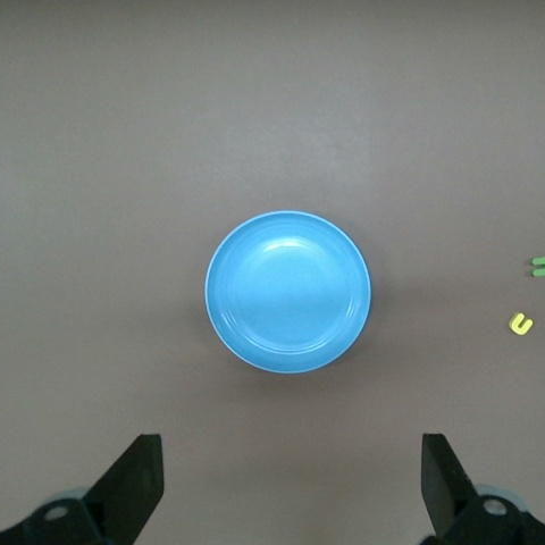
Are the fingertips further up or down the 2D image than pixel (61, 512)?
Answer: Up
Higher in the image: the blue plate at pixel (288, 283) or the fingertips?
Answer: The blue plate at pixel (288, 283)
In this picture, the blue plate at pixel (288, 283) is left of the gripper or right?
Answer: Left
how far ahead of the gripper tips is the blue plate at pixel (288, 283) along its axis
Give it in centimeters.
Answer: 38.4 cm
